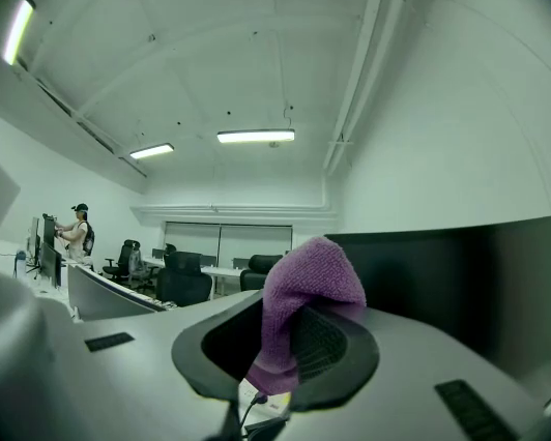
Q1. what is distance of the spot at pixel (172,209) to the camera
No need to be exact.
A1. Its depth is about 11 ft.

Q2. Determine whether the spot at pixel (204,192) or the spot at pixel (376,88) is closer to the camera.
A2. The spot at pixel (376,88) is closest.

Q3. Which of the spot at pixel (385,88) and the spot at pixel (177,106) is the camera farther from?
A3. The spot at pixel (177,106) is deeper.

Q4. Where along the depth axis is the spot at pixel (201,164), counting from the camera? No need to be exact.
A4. Estimated at 12 ft.

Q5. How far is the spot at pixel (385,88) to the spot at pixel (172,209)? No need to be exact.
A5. roughly 15 ft

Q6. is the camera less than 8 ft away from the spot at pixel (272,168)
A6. No

